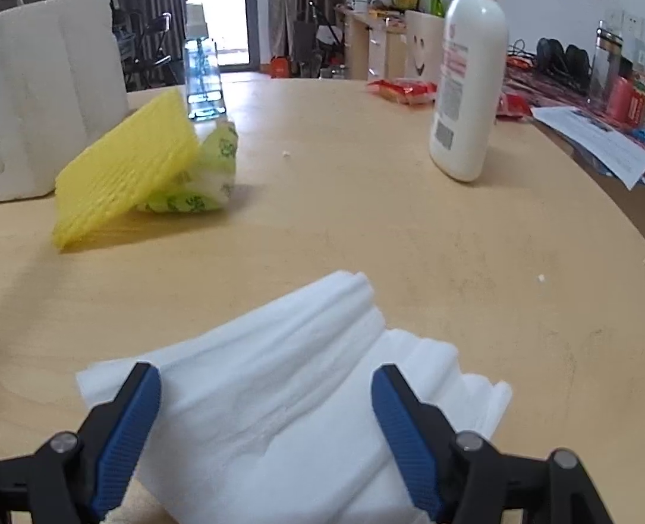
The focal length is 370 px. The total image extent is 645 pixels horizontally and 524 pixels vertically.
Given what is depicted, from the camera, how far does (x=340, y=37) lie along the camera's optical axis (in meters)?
2.51

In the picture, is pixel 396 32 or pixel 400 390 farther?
pixel 396 32

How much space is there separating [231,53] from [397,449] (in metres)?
3.94

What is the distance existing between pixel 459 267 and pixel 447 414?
95 mm

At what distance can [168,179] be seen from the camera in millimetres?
183

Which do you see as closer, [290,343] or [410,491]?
[410,491]

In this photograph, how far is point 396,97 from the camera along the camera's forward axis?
15.83 inches

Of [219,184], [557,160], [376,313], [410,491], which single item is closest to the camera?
[410,491]

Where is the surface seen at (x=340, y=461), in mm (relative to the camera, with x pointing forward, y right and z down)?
(110, 8, 66)

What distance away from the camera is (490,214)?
9.51 inches

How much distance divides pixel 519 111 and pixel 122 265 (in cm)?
49.1

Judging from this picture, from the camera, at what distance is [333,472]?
0.11 m

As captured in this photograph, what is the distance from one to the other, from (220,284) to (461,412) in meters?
0.13

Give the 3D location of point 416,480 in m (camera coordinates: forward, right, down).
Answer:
(0.076, 0.025, 0.053)

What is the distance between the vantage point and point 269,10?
9.369 feet

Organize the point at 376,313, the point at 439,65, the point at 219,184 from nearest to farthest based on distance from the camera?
the point at 376,313
the point at 219,184
the point at 439,65

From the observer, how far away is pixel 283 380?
0.13m

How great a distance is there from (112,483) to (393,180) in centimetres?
25.1

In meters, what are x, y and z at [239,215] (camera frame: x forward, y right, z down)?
(0.220, -0.051, -0.029)

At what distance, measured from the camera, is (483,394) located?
134 mm

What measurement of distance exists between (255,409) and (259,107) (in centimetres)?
33.7

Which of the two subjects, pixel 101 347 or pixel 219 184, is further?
pixel 219 184

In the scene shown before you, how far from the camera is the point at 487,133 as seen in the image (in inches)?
9.38
